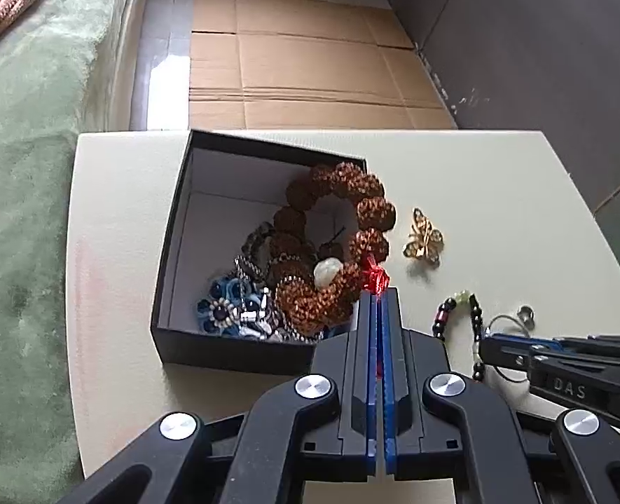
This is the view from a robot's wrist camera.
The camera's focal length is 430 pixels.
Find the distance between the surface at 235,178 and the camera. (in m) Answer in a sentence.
The camera is separated from the surface at 235,178 by 0.264 meters.
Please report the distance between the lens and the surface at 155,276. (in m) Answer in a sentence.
The surface at 155,276 appears at a camera distance of 0.246 meters.
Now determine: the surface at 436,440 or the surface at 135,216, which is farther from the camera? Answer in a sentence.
Seen from the camera, of the surface at 436,440 and the surface at 135,216 the further one is the surface at 135,216.
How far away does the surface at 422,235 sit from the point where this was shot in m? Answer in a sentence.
From the lens, the surface at 422,235 is about 0.301 meters away.
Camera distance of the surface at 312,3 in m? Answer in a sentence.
The surface at 312,3 has a depth from the camera of 1.236 meters.
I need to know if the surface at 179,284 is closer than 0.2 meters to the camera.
no
